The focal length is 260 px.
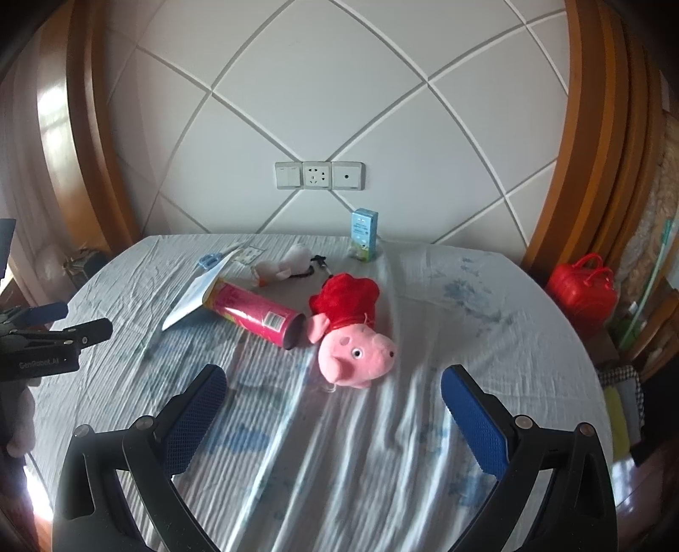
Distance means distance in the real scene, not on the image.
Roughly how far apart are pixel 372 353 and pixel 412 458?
0.165 m

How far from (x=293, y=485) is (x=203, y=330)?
337 mm

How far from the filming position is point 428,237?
0.819 meters

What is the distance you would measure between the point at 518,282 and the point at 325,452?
24.18 inches

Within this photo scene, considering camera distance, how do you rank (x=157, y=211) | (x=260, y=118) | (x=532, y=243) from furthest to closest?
(x=157, y=211), (x=532, y=243), (x=260, y=118)

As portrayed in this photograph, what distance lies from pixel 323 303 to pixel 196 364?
0.258 meters

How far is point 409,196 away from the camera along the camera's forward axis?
2.400 ft

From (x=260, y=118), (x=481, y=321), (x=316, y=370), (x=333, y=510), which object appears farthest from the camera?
(x=260, y=118)

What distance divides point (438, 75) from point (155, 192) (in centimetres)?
101.2

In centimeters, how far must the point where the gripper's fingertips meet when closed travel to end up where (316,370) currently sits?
29.7

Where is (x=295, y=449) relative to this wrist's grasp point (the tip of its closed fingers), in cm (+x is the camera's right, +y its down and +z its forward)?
(-5.6, 18.6, 18.4)

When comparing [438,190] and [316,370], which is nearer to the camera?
[316,370]

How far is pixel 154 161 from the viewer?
2.237ft

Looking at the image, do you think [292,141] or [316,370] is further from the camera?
[292,141]

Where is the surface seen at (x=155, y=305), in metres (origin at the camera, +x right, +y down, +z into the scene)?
(-0.425, 0.038, 0.517)

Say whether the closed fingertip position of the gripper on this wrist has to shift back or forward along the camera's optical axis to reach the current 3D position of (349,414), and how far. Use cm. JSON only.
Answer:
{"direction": "forward", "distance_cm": 22.5}

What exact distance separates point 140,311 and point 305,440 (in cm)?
48.8

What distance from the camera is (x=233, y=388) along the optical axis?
1.253 feet

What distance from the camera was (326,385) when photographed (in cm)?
38.9

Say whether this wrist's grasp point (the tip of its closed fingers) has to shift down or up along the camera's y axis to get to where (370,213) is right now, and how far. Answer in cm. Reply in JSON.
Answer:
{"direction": "up", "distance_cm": 20.4}

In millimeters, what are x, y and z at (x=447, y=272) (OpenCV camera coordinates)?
(278, -42, 598)

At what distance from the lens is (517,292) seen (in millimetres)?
541

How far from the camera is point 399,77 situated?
0.496 meters

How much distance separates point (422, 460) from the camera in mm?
293

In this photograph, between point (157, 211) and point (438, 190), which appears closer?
point (438, 190)

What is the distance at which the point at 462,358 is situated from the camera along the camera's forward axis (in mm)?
417

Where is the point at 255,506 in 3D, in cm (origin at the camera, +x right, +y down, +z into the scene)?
(-10.4, 28.6, 24.4)
